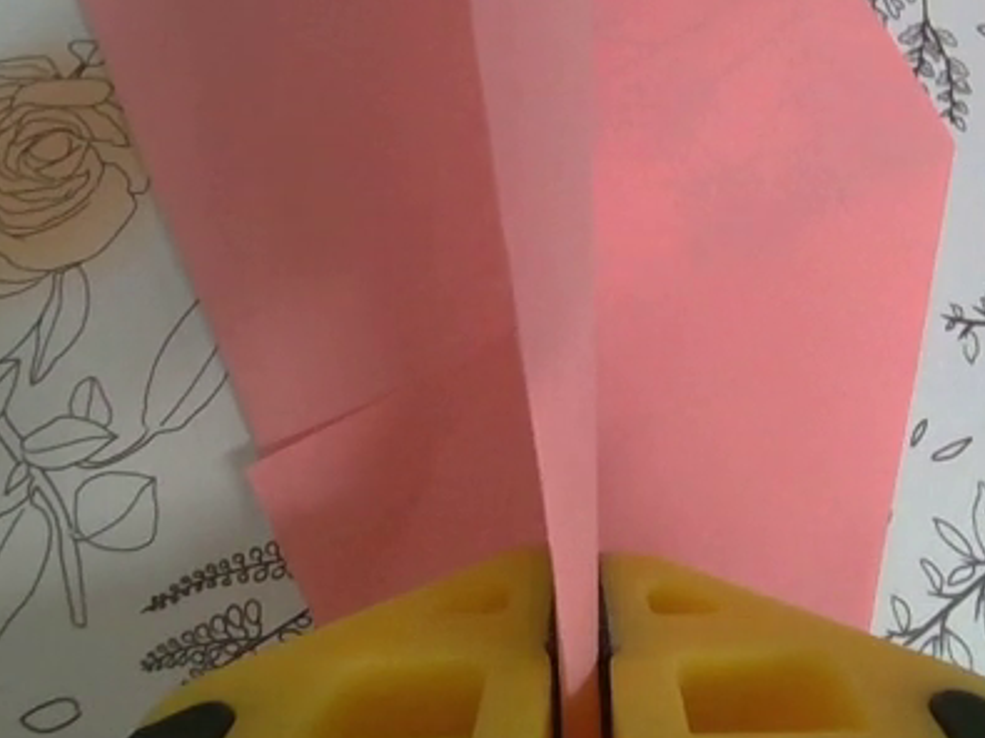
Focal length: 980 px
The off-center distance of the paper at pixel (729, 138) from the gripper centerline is 0.020 m right.
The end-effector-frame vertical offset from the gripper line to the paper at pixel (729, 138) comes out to 0.028 m up.
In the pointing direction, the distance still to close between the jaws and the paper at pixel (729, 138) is 0.052 m.
